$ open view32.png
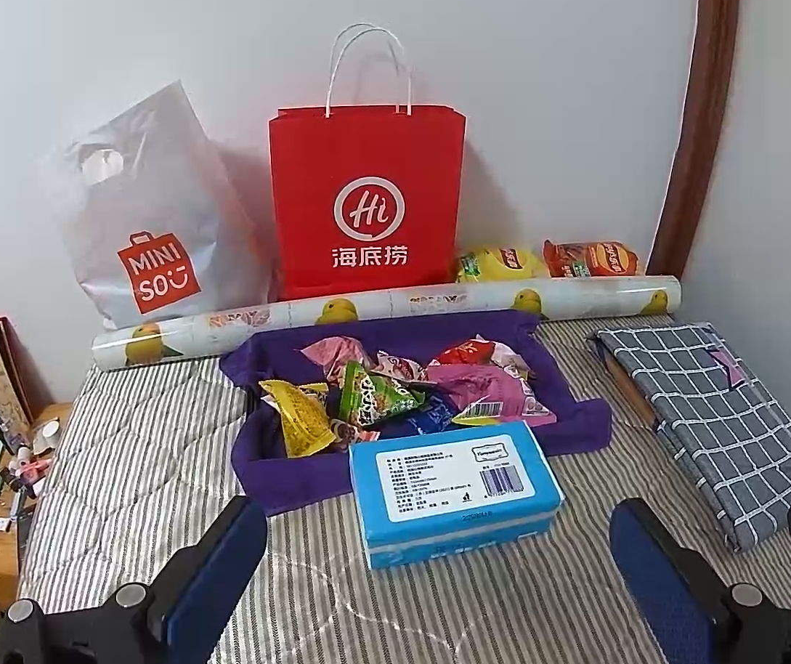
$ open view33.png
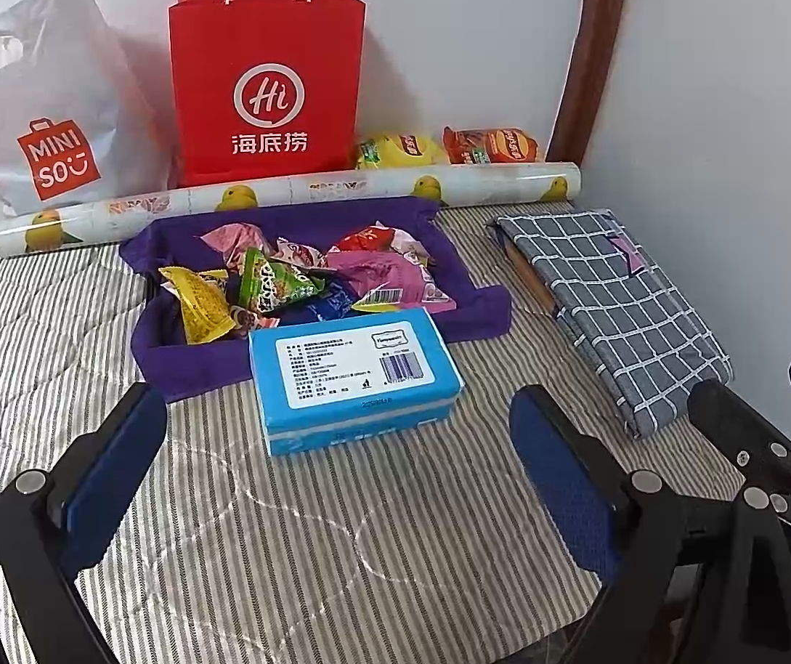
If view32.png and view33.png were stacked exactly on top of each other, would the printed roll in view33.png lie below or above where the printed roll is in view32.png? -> above
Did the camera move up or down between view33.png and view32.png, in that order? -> up
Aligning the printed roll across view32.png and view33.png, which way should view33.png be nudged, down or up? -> down
